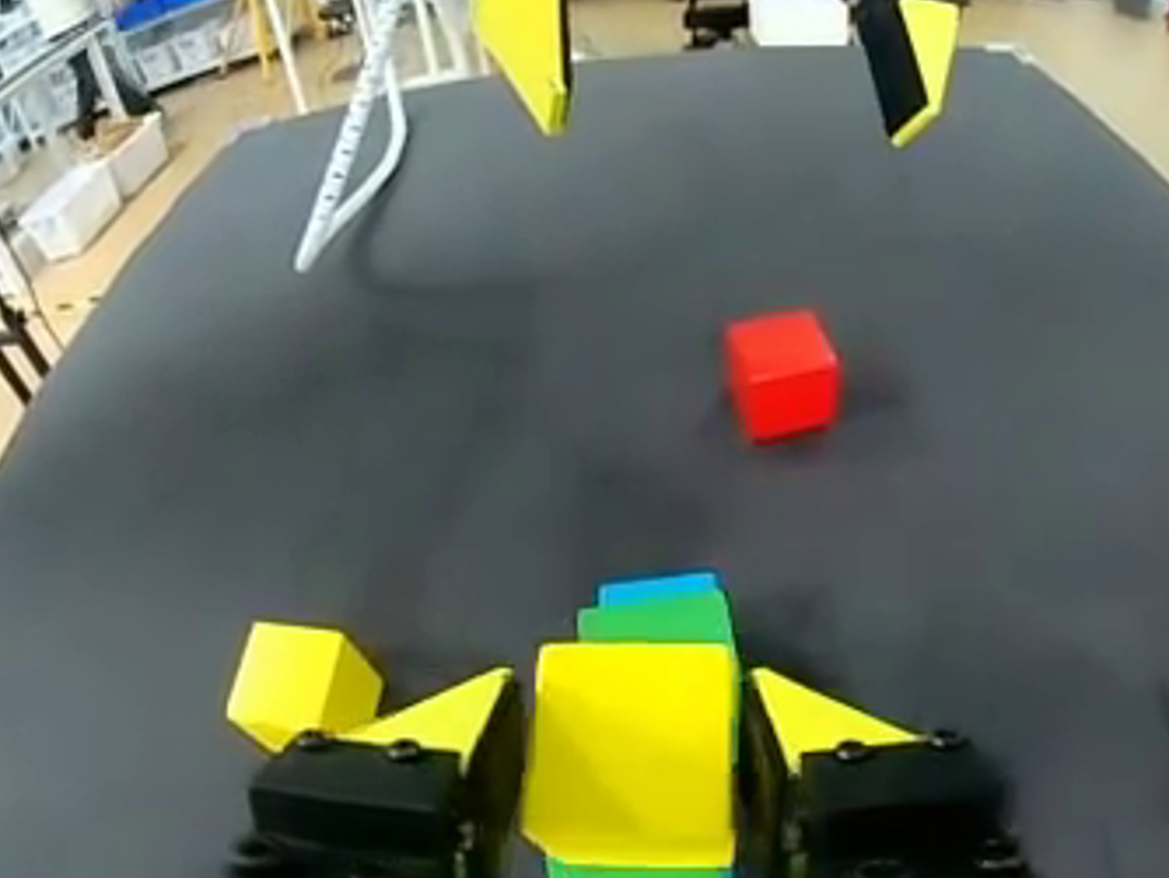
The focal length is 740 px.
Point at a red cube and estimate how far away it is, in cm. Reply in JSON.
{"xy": [785, 369], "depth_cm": 23.6}
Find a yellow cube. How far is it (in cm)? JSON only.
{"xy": [302, 680], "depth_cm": 16.7}
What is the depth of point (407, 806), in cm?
6.6
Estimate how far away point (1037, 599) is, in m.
0.20
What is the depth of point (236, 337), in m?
0.32
